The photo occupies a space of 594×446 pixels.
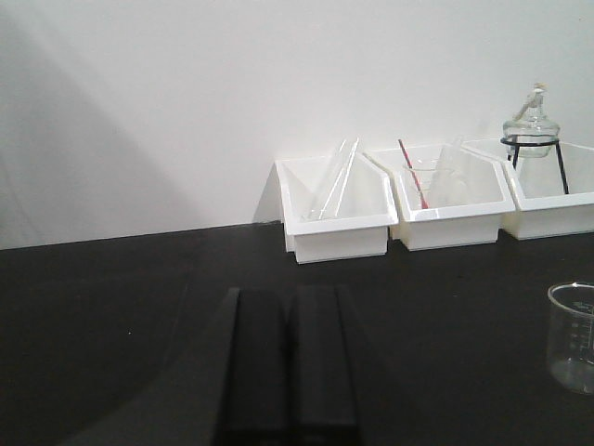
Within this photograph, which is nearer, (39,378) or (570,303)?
(570,303)

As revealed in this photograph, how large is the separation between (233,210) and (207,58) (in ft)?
0.89

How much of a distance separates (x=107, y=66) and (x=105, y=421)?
794 millimetres

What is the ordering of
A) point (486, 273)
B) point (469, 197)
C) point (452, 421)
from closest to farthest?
point (452, 421) → point (486, 273) → point (469, 197)

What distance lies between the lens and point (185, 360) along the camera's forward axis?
0.09m

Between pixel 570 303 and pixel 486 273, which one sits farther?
pixel 486 273

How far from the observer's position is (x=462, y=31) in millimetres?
793

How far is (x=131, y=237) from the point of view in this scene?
84.0cm

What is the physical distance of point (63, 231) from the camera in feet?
2.74

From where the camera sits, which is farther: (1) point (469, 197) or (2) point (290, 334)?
(1) point (469, 197)

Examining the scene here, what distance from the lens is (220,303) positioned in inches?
22.58

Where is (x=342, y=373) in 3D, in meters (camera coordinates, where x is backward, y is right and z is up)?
(-0.082, 0.010, -0.030)

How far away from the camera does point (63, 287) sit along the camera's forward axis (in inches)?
25.88

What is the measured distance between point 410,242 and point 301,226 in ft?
0.54

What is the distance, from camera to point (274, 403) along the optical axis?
7.8 centimetres

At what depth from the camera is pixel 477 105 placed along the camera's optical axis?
83.2cm

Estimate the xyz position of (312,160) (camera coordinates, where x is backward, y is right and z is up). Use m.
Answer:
(-0.831, 0.045, 0.077)

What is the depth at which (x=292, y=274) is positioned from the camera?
631 millimetres

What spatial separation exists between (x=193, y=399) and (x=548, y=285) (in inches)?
22.67

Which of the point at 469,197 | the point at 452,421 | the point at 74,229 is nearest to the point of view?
the point at 452,421

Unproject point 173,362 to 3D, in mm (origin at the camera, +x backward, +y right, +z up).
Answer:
(-463, -115, -161)

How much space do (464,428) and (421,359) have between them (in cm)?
8.9

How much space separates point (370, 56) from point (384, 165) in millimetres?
206
